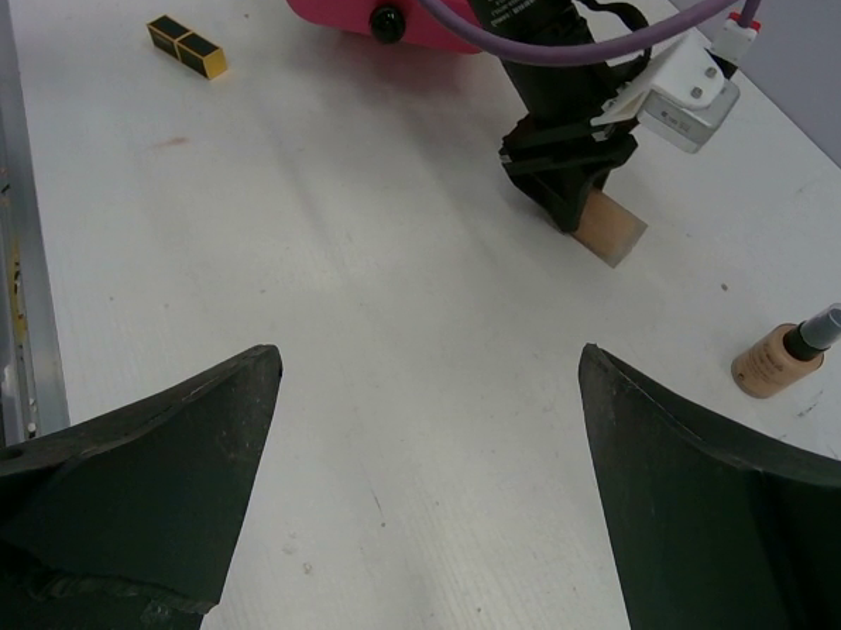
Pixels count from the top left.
distance from fingertips to the tiny tan bottle at [788, 354]? I need it in m. No need to be exact.
Answer:
0.32
